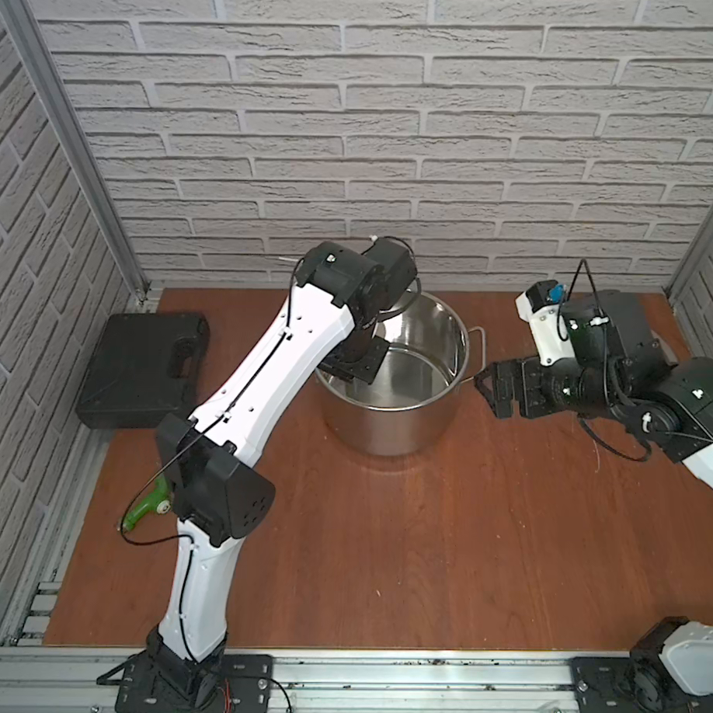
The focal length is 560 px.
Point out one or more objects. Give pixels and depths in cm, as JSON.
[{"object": "aluminium front rail", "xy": [312, 689], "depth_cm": 77.0}, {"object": "black plastic tool case", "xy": [144, 373], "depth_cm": 101.2}]
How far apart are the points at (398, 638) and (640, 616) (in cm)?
35.4
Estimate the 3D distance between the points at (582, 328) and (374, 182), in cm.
65.7
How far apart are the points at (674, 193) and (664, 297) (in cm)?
25.8
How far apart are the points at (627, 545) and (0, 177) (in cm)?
109.1
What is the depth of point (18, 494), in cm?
86.3
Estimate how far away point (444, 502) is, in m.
0.926
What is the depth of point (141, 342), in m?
1.060
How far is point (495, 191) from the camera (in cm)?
108.7
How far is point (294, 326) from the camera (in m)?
0.547
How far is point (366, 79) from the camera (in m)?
0.915
